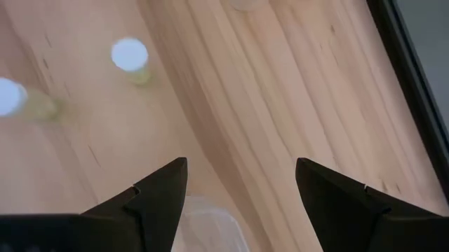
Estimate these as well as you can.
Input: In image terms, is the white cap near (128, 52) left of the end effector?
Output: yes
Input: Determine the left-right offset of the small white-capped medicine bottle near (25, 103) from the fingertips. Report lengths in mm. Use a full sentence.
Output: The lateral offset of the small white-capped medicine bottle near (25, 103) from the gripper fingertips is 152 mm to the left.
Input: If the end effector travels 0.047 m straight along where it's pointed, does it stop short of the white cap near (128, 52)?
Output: yes
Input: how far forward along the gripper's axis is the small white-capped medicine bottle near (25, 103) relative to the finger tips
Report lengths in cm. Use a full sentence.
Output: The fingertips would come level with the small white-capped medicine bottle near (25, 103) after a forward move of 6.0 cm.
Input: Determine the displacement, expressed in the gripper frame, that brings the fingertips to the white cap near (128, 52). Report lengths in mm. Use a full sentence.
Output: The hand-frame displacement from the fingertips to the white cap near (128, 52) is 83 mm to the left, 48 mm up and 84 mm forward.
